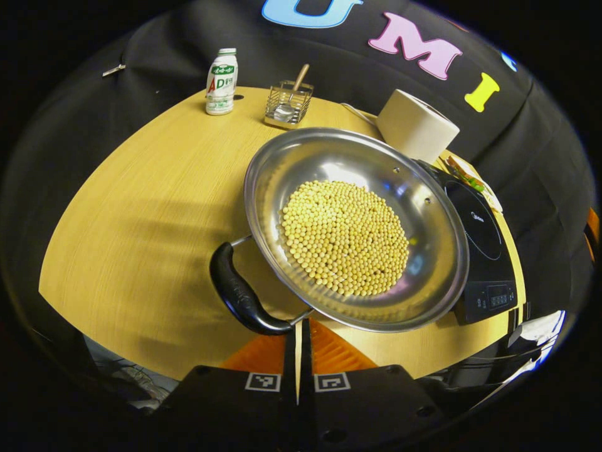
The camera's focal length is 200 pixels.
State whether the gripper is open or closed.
The gripper looks closed, with its fingers together.
If I'm looking through this camera, how far away is the steel pot at column 430, row 207?
The depth is 25.1 cm.
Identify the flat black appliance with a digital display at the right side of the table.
It is an induction cooktop.
Estimate the distance that separates the wooden table at column 148, row 220 and the steel pot at column 430, row 207.
I'd say 37.3 cm.
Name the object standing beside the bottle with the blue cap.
The bottle's cap is white.
